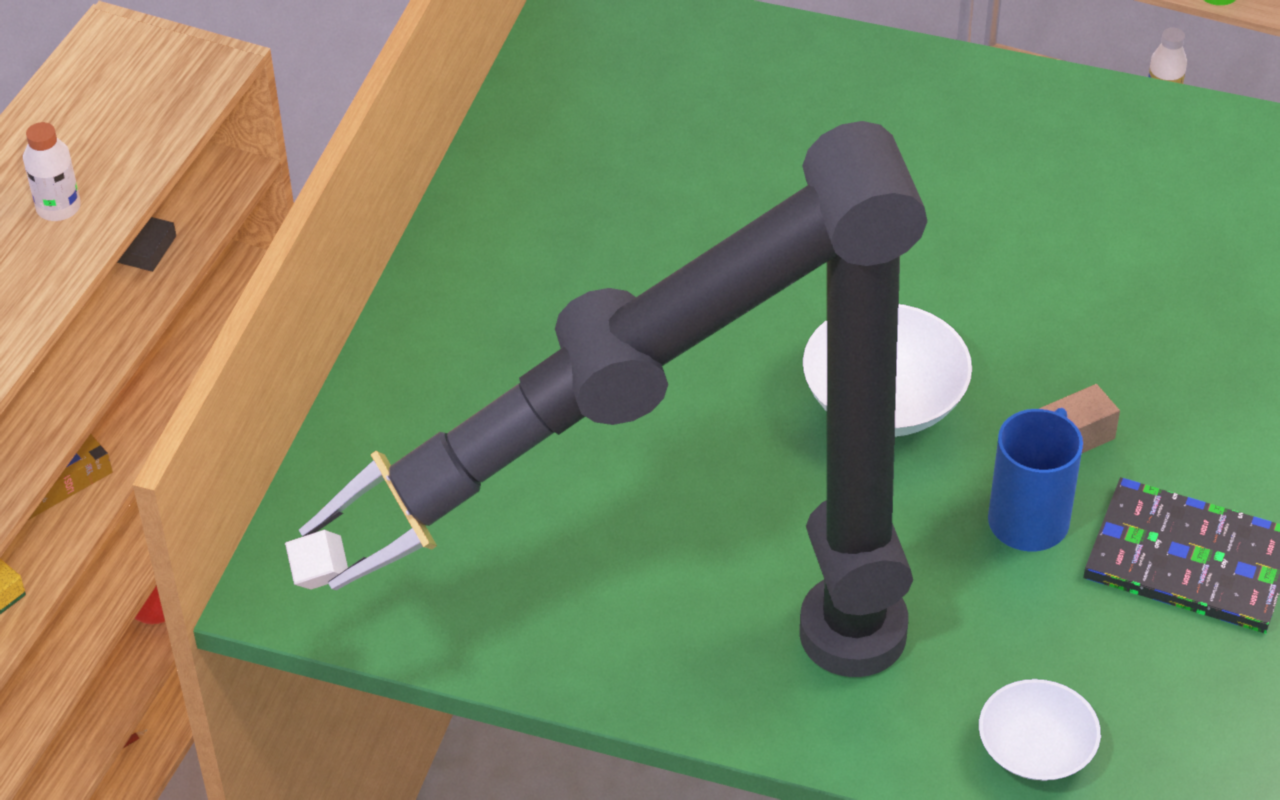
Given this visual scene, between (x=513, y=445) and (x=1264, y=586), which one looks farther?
(x=1264, y=586)

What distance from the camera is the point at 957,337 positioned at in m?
2.641

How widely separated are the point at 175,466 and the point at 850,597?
23.44 inches

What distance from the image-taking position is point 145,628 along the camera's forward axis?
10.927 ft

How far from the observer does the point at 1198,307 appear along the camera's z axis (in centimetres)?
273.6

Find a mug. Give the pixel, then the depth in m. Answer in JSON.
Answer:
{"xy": [1035, 479], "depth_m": 2.455}

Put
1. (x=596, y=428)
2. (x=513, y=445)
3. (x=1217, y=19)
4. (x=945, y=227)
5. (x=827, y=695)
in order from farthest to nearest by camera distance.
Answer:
(x=1217, y=19) > (x=945, y=227) > (x=596, y=428) > (x=827, y=695) > (x=513, y=445)

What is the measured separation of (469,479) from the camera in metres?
2.170

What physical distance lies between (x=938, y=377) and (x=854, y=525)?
1.282 ft

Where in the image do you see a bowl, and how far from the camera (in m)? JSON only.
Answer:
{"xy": [1039, 729], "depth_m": 2.395}

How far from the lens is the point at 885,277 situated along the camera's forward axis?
2082 mm

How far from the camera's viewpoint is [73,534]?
301.5cm

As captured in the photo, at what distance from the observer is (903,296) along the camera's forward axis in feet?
9.028

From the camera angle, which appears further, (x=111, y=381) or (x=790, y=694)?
(x=111, y=381)

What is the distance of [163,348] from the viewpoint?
3200mm

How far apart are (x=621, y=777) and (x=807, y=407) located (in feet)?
2.905

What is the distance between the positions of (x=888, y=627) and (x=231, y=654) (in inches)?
23.65

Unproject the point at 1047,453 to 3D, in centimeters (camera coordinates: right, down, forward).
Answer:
(38.0, 5.0, 253.5)

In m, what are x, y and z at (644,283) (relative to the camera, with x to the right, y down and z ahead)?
(0.005, -0.119, 2.769)
